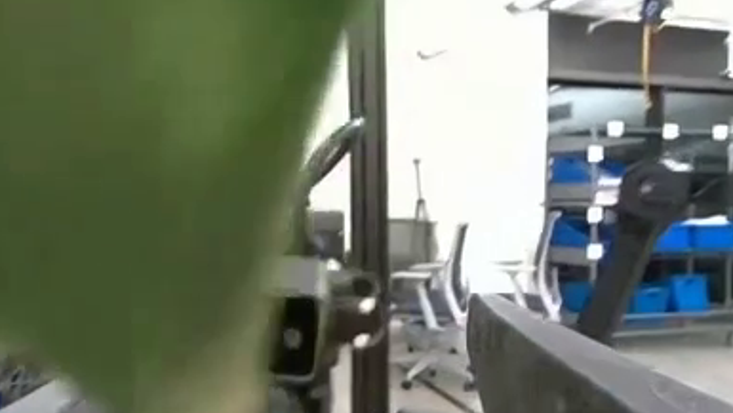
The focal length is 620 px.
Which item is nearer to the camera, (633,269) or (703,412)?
(703,412)

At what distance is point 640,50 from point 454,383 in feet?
10.569

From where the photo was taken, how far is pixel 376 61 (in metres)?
0.691

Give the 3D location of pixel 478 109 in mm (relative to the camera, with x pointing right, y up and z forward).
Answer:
(740, 656, 4305)

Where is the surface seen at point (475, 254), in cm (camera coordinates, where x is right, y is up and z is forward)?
(69.2, -31.2, 415.8)

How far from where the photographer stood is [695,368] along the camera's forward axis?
4.294 m

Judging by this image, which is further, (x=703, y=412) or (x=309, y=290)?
(x=309, y=290)

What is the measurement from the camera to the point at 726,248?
5126mm

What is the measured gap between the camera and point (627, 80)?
207.13 inches

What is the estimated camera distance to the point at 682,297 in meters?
4.918

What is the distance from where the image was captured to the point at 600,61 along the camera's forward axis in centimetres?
522.5

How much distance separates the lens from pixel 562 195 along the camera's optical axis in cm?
479.9

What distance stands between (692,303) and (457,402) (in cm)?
236.0

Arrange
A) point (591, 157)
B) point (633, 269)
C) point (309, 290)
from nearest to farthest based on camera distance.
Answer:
1. point (309, 290)
2. point (633, 269)
3. point (591, 157)

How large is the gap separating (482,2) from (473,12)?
0.093 m

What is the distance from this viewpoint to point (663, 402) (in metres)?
0.070

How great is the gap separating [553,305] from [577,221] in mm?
843
